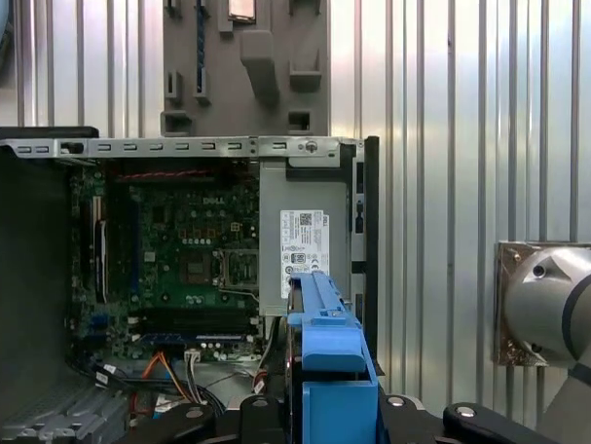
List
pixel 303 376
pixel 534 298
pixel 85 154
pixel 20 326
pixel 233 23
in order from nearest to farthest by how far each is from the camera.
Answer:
pixel 303 376, pixel 85 154, pixel 20 326, pixel 534 298, pixel 233 23

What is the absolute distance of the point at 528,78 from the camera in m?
0.498

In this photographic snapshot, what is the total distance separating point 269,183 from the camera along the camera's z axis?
34.0 centimetres

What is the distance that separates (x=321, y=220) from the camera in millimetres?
339

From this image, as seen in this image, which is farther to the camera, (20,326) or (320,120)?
(320,120)

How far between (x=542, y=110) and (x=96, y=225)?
22.13 inches

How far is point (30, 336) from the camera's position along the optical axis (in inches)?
15.66

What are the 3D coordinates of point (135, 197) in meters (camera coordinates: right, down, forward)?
(-0.199, -0.031, 0.482)

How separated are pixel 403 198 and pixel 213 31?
0.322 m

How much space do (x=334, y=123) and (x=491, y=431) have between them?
0.440m

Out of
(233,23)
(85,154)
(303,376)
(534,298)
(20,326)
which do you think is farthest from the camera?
(233,23)

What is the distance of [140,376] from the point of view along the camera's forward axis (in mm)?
454

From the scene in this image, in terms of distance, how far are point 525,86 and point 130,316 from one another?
0.578 metres

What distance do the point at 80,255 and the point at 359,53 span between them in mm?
438

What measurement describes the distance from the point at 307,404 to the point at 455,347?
0.460 m

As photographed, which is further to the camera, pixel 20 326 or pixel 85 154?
pixel 20 326

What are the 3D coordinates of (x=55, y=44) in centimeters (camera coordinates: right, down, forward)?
(-31.4, -23.2, 50.3)

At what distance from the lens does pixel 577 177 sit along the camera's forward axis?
49.7cm

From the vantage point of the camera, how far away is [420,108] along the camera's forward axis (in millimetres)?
501

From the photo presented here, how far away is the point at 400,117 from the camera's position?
0.500m

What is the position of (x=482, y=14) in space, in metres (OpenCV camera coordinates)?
(0.242, -0.269, 0.498)

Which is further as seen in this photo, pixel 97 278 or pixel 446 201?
pixel 446 201

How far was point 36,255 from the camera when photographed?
41.1 cm
